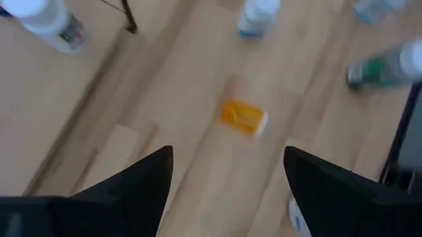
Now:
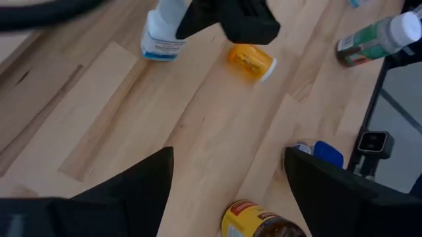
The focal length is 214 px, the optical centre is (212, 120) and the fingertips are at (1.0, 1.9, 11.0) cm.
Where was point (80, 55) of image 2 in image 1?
[95, 139]
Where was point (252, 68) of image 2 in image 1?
[246, 126]
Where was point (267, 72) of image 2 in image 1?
[260, 128]
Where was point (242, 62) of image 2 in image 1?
[235, 120]
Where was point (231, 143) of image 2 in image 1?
[234, 195]
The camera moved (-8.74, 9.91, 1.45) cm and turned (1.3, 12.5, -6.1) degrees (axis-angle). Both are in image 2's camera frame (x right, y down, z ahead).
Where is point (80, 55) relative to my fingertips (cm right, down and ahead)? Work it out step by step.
Match in image 1: (95, 139)
Lens distortion: small
With the camera's turn undone = (95, 139) rotated by (-1.3, -12.5, 6.1) degrees = (23, 130)
Disparity in y = 130 - 55 = 75 px
Pixels from centre = 130 - 120 = 10 px
Depth = (focal length × move down - pixels from centre × move ahead) / disparity = (214 × 9.91 - 10 × 1.45) / 75 = (2120.74 - 14.5) / 75 = 2106.24 / 75 = 28.1 cm
Right of the camera ≈ -17.6 cm
Down from the camera ≈ -8.6 cm
From the fingertips = (right, down, depth) - fingertips = (-17.6, -8.6, 28.1) - (1.0, 1.9, 11.0) = (-18.6, -10.5, 17.1) cm
Would the fingertips close on that exact spot? no
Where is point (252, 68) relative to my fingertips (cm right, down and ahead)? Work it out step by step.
Match in image 1: (246, 126)
Lens distortion: small
With the camera's turn undone = (246, 126) rotated by (-1.3, -12.5, 6.1) degrees = (198, 132)
Disparity in y = 132 - 68 = 64 px
Pixels from centre = 132 - 120 = 12 px
Depth = (focal length × move down - pixels from centre × move ahead) / disparity = (214 × 9.91 - 12 × 1.45) / 64 = (2120.74 - 17.4) / 64 = 2103.34 / 64 = 32.9 cm
Right of the camera = (x - centre x) × depth / focal length = (252 - 212) × 32.9 / 214 = 6.1 cm
Down from the camera = (y - centre y) × depth / focal length = (68 - 120) × 32.9 / 214 = -8.0 cm
From the fingertips = (right, down, depth) - fingertips = (6.1, -8.0, 32.9) - (1.0, 1.9, 11.0) = (5.1, -9.9, 21.9) cm
Would the fingertips close on that exact spot? no
